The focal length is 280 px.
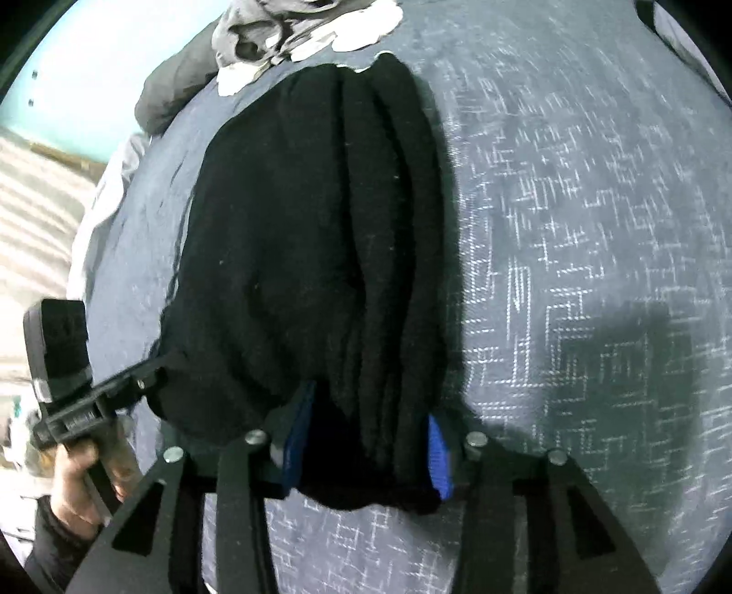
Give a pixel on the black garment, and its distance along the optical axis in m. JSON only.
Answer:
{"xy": [297, 228], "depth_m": 0.130}

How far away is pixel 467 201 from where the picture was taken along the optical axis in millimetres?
123

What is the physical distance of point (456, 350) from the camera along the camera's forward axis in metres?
0.11

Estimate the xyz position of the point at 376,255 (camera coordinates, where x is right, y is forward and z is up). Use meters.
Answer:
(0.005, 0.110, 0.023)

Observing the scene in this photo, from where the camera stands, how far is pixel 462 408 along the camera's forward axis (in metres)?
0.10

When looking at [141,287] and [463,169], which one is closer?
[463,169]

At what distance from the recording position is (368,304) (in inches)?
4.34

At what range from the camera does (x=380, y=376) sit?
10.4cm

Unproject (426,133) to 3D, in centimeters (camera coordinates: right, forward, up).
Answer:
(3.2, 12.0, 9.3)

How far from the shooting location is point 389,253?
108 millimetres

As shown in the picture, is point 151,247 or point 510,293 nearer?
point 510,293

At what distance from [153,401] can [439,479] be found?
18.8cm

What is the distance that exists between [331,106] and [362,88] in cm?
2.2

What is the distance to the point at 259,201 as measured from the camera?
14.8cm

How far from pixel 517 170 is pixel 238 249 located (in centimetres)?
15.8

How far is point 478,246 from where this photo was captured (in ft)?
0.38

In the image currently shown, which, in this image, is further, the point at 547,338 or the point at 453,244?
the point at 453,244

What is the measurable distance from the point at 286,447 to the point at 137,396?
5.56 inches
